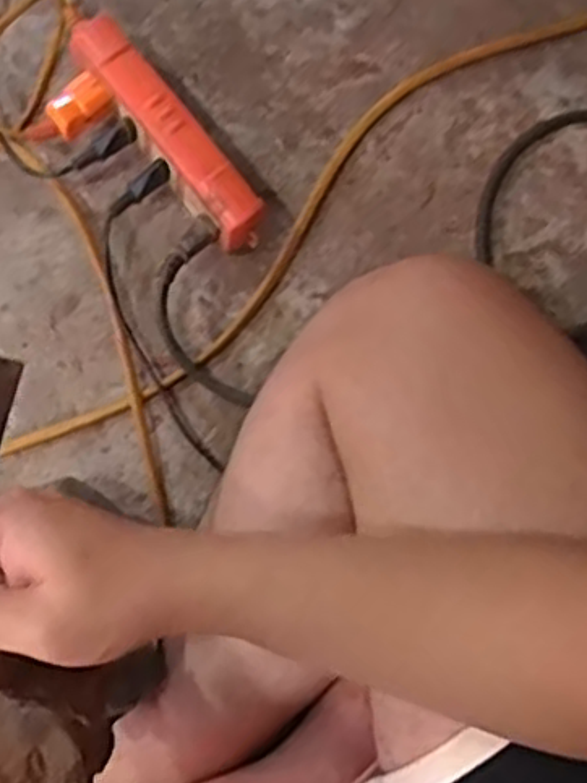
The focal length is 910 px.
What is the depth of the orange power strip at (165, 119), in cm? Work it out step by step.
Edge pixels: (77, 23), (252, 240)
True size: about 20.7 cm
Size in pixels = sqrt((252 - 77)^2 + (240 - 23)^2) = 279 px
Depth = focal length * true size / size in pixels = 910 * 20.7 / 279 = 67.5 cm
